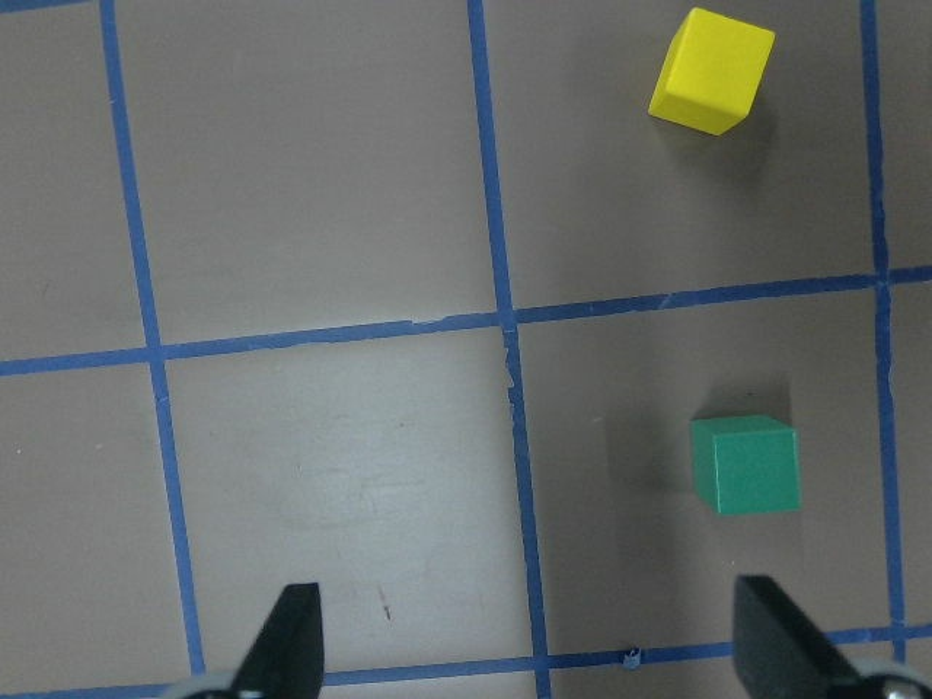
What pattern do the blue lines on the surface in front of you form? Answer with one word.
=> Grid
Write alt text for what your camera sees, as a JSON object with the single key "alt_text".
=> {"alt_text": "A yellow cube and a green cube on a grey surface marked with blue lines, with dark gripper fingers at the bottom edge."}
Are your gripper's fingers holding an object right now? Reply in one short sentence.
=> No, there is nothing between the fingers.
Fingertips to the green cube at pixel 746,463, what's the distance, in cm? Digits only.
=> 28.4
